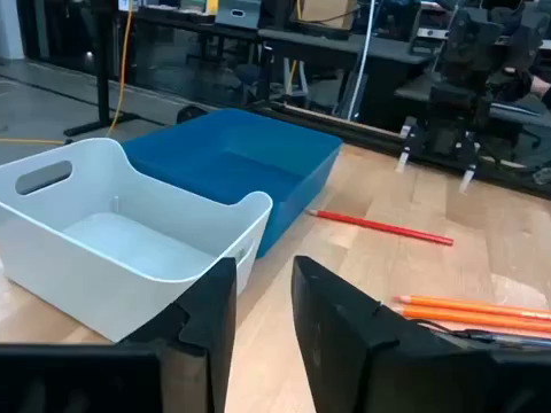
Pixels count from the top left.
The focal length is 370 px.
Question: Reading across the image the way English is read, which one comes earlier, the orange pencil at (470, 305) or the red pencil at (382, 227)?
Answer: the red pencil

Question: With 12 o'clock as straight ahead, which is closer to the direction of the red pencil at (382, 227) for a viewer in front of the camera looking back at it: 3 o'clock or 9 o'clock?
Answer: 9 o'clock

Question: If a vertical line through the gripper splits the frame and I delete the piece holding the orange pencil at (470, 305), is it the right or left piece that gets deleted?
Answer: right

